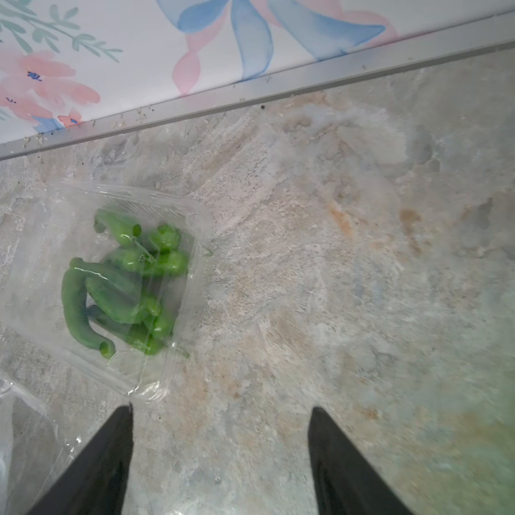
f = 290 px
1. Is the pepper @ column 72, row 292 at a distance of less than 50 cm from the tips of the gripper fingers? Reply YES or NO.
YES
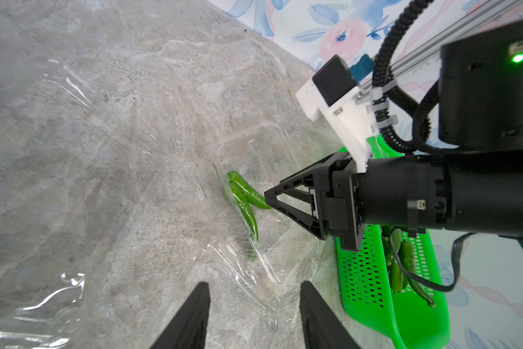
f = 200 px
2. Is the green basket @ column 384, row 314 at a distance of less than 70 cm from the tips of the gripper fingers? Reply YES or NO.
YES
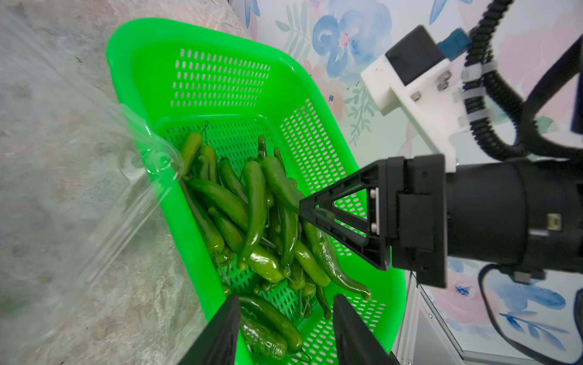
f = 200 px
3. Is the green basket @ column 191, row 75 at a distance of less than 10 cm from the tips of the gripper fingers? Reply YES or NO.
NO
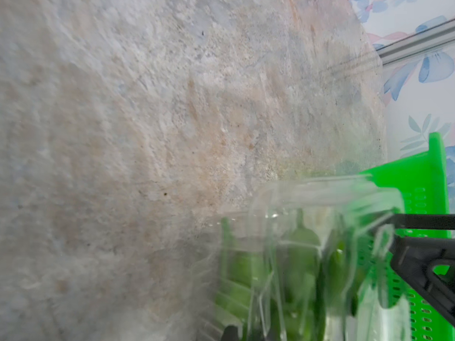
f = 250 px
4. Is the green basket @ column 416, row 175 at a distance of less than 30 cm from the tips of the gripper fingers? Reply YES or NO.
YES
